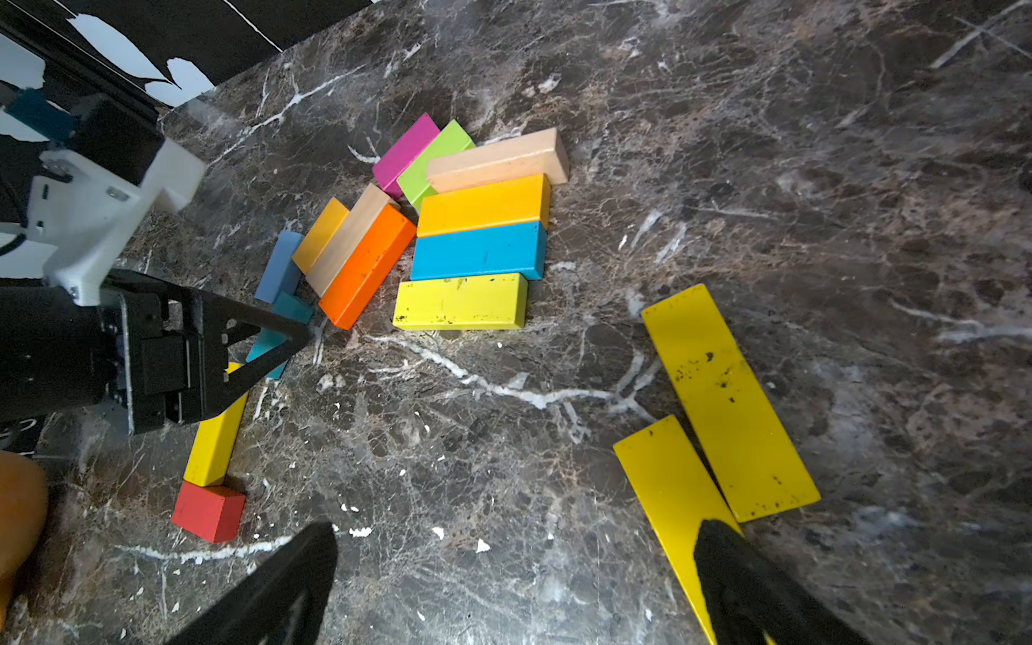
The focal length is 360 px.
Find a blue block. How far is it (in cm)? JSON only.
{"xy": [503, 249], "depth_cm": 21.7}
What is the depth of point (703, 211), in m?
0.189
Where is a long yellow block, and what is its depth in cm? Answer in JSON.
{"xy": [761, 473], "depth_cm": 14.1}
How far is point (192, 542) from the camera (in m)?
0.287
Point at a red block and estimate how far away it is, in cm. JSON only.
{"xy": [209, 509], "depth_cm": 26.6}
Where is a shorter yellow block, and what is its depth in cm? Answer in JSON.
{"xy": [481, 301], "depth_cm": 21.5}
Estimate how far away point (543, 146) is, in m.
0.205
